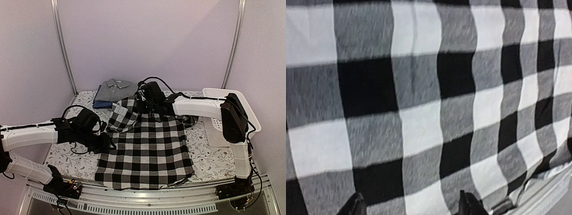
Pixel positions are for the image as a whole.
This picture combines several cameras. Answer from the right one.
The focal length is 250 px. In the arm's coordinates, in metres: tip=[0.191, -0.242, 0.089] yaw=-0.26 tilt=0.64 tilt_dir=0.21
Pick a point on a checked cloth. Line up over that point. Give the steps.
Checked cloth: pixel (400, 71)
Going straight down, the gripper lands at: (342, 133)
Offset right in the image ≈ 0.046 m
Offset up in the image ≈ 0.038 m
Image right, in the arm's axes = (cos(yaw), sin(yaw)) = (cos(-0.26), sin(-0.26)) = (0.966, -0.257)
Image up, in the arm's axes = (-sin(yaw), cos(yaw)) = (0.257, 0.966)
Move = offset right × image right + offset up × image up = 0.046 × (0.966, -0.257) + 0.038 × (0.257, 0.966) = (0.054, 0.025) m
New position = tip + move = (0.191, -0.242) + (0.054, 0.025) = (0.245, -0.217) m
Distance to move = √(0.054² + 0.025²) = 0.060 m
Lined up before the move (within 0.02 m)? 0.060 ≥ 0.02, so no
